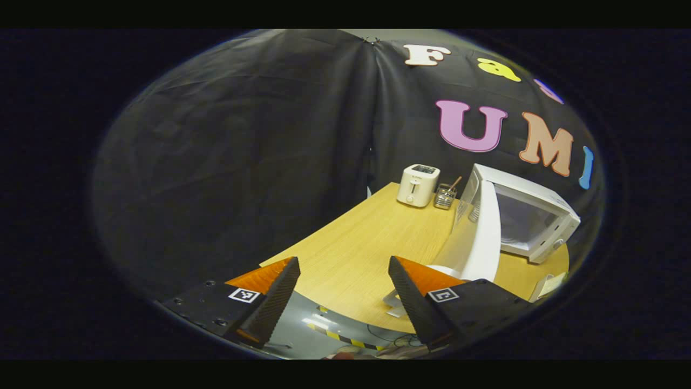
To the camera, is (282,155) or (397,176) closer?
(282,155)

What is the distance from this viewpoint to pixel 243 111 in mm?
416

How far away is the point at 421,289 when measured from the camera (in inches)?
3.29

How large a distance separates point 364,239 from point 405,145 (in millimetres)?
585

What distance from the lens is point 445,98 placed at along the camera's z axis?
56.8cm

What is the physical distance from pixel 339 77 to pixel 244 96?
42.4cm

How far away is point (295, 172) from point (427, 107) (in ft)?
2.255

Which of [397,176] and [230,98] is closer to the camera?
[230,98]

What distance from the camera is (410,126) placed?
72.6cm

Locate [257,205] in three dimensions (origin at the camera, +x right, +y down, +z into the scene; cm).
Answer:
(-31.5, 3.2, 56.5)

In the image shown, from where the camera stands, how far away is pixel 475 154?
57.8cm

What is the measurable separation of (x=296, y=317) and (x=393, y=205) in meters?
0.558

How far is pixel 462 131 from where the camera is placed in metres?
0.577

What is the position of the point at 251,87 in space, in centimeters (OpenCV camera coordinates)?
(-30.5, -40.8, 39.1)

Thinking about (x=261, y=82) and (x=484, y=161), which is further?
(x=484, y=161)

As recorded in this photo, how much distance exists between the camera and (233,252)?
0.532 m

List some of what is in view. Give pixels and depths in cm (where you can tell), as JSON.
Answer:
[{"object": "microwave", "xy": [531, 216]}, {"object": "white toaster", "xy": [418, 184], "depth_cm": 58.0}]

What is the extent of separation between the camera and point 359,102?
69.9 centimetres
